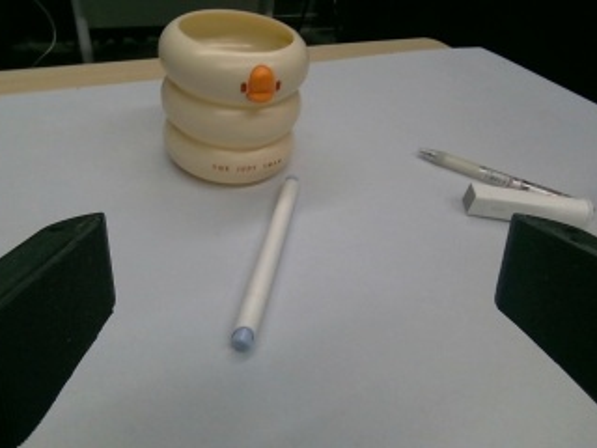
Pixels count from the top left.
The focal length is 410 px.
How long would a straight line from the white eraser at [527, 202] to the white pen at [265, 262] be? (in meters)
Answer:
roughly 0.214 m
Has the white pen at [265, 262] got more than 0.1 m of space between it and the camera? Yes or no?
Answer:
yes
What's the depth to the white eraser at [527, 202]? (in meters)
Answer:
roughly 0.320 m
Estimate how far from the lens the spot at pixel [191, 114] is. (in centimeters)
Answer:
roughly 26.3 cm
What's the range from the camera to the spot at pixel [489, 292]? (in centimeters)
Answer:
roughly 26.9 cm
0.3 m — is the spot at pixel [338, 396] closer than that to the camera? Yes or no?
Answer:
yes
